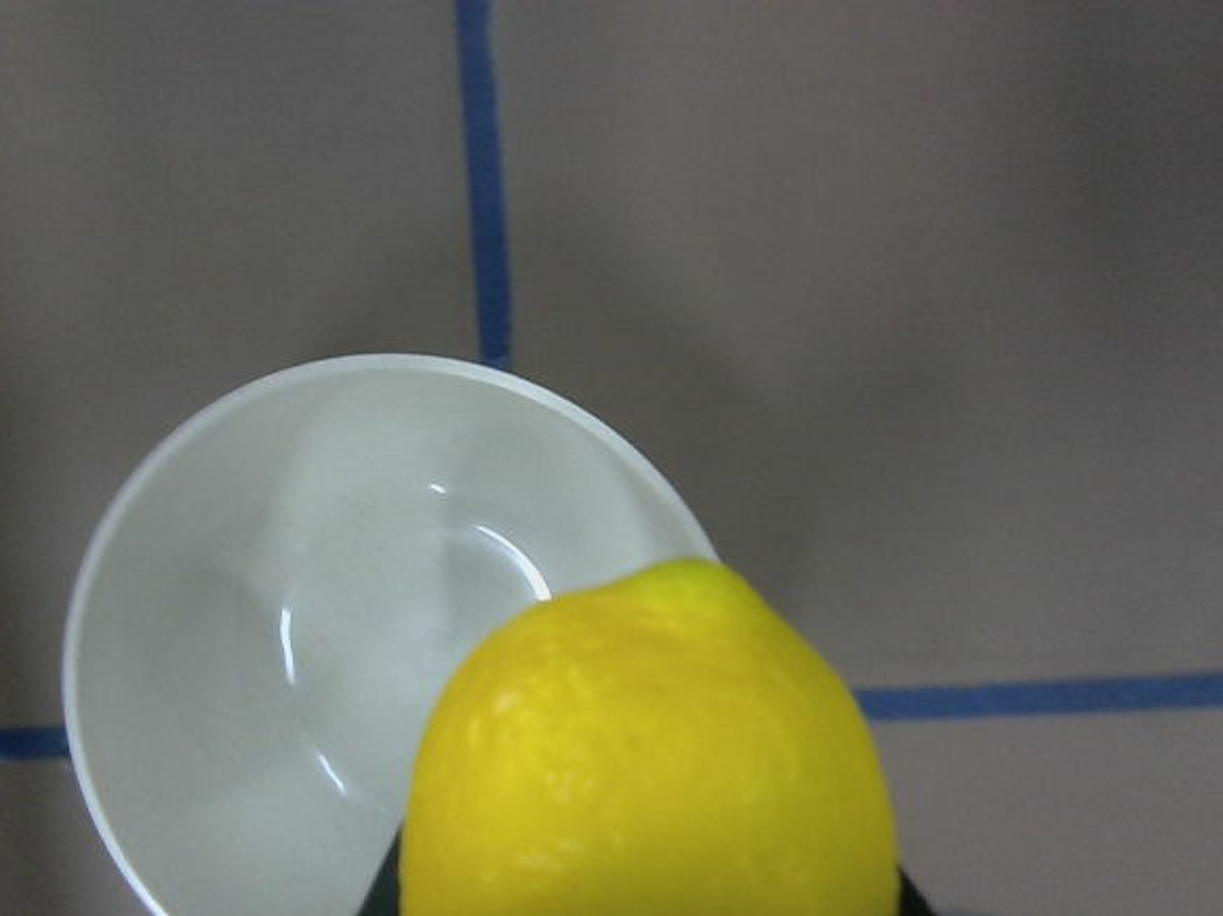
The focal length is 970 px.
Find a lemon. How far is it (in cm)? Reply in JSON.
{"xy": [649, 826], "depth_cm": 11.2}
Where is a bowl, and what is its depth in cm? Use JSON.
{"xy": [308, 556], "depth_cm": 27.2}
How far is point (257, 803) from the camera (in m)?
0.255
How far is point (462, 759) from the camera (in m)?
0.122
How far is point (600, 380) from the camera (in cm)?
27.5
